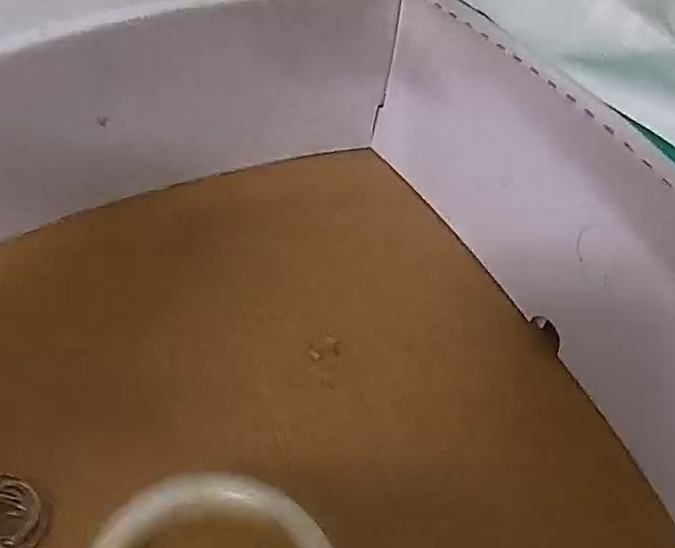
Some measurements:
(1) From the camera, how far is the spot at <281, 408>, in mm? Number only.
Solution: 220
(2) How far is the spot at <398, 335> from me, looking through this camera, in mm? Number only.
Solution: 254
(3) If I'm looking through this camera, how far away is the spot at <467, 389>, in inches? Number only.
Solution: 10
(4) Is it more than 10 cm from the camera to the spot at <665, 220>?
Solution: yes
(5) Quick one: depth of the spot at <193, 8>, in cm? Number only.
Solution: 24
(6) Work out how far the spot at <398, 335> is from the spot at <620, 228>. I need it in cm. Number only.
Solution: 10
